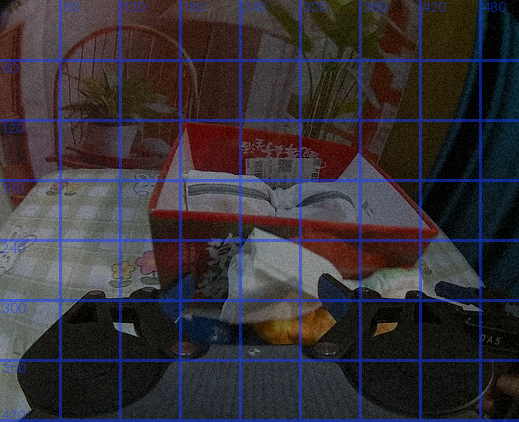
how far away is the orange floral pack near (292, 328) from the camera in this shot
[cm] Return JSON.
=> {"value_cm": 18.4}
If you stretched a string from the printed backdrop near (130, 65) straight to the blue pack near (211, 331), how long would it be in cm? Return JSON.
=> {"value_cm": 54.7}
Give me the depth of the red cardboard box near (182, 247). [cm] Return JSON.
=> {"value_cm": 18.8}
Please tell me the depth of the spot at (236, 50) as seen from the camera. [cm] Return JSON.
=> {"value_cm": 42.0}
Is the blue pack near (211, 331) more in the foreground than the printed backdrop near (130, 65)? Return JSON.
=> {"value": true}
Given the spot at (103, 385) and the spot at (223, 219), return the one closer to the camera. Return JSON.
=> {"value": "spot at (103, 385)"}
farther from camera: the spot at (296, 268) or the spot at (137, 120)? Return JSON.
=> {"value": "spot at (137, 120)"}
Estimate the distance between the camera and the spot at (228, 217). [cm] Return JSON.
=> {"value_cm": 17.6}
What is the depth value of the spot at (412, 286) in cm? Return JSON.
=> {"value_cm": 22.8}
